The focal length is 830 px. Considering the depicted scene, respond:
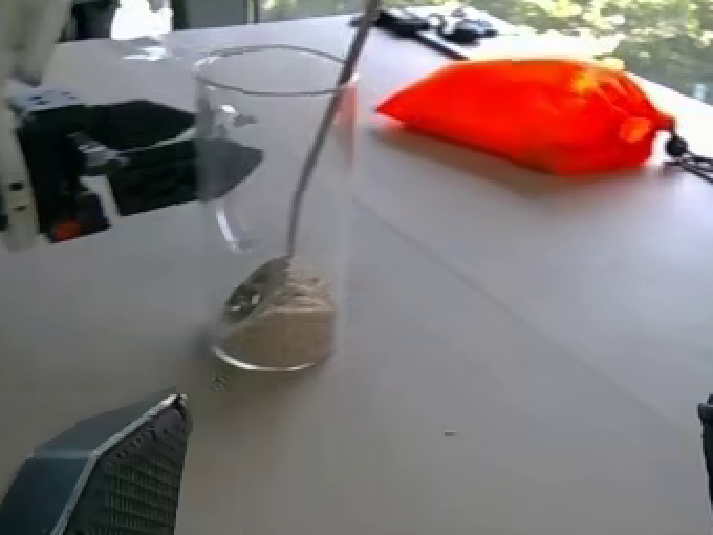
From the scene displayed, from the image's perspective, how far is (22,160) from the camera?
0.337 metres

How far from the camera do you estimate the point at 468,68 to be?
2.045ft

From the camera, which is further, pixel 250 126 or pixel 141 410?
pixel 250 126

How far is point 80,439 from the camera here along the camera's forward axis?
0.081 meters

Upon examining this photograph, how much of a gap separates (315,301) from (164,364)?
7.6cm

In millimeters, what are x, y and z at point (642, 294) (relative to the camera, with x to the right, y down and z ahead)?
(159, 16, 457)

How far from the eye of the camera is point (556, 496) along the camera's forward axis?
12.40 inches

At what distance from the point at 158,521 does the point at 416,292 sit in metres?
0.358

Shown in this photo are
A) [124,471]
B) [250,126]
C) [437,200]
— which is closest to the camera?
[124,471]

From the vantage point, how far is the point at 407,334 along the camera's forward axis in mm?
408

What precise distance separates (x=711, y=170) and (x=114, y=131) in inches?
17.69

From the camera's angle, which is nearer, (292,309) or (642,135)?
(292,309)

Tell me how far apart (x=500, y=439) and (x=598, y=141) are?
29.4 centimetres

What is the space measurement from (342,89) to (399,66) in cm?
46.5

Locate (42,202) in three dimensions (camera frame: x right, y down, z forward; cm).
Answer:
(-12.9, -2.6, 34.8)

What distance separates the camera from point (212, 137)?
1.077ft

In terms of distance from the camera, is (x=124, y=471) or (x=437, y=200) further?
(x=437, y=200)

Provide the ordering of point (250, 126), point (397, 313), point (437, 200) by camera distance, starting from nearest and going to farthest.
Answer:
point (250, 126) < point (397, 313) < point (437, 200)

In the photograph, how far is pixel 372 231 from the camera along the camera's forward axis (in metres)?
0.498

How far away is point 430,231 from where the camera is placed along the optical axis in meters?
0.505

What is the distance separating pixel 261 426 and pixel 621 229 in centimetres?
29.3

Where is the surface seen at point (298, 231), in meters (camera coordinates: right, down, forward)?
(-0.023, -0.013, 0.342)

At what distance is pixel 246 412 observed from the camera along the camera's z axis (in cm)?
35.0
